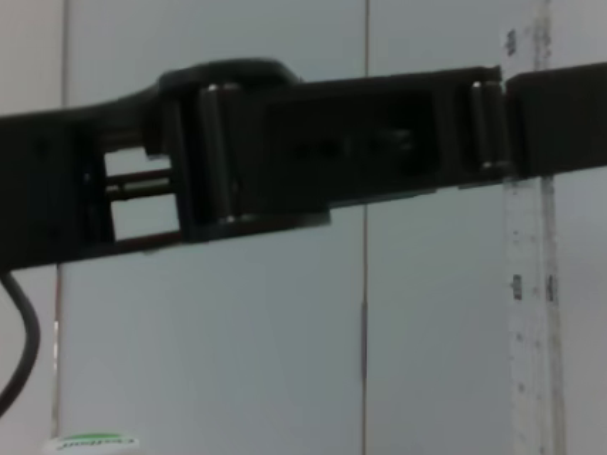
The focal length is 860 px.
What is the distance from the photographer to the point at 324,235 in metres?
0.568

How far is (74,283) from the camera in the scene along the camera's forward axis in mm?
821

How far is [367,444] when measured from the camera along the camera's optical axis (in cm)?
54.0

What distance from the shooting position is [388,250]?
20.70 inches

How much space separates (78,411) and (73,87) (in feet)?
1.001

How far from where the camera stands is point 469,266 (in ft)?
1.578

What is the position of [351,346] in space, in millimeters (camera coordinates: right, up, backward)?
(31, -76, -550)

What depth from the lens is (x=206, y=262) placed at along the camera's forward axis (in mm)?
665

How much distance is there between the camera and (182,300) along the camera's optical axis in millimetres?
690

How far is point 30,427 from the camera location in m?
0.825

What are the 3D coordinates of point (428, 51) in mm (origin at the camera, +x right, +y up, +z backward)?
(73, 103, -501)

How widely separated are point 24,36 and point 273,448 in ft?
1.482

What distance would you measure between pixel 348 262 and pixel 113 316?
301 mm

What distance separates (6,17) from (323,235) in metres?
0.411

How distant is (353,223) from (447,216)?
0.247 ft

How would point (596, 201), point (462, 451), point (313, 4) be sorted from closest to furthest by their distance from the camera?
point (596, 201), point (462, 451), point (313, 4)

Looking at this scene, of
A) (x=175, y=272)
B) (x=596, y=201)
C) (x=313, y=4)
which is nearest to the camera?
(x=596, y=201)

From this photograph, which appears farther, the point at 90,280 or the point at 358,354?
the point at 90,280

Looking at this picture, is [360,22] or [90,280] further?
[90,280]

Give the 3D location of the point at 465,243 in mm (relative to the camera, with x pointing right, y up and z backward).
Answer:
(91, -9, -482)

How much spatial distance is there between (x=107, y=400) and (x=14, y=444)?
0.112 metres

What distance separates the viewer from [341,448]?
1.826 feet

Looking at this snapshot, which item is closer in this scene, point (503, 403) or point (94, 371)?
point (503, 403)
